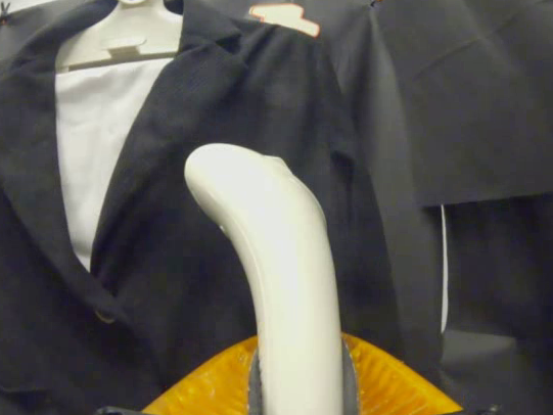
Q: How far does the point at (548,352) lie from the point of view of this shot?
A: That's 44.3 cm.
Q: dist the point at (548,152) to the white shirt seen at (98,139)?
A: They're about 61.3 cm apart.
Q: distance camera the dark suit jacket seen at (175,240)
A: It's 23.5 cm away.
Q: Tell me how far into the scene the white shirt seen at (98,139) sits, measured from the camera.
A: 23.7 cm.
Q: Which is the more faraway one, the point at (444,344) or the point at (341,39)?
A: I think the point at (341,39).
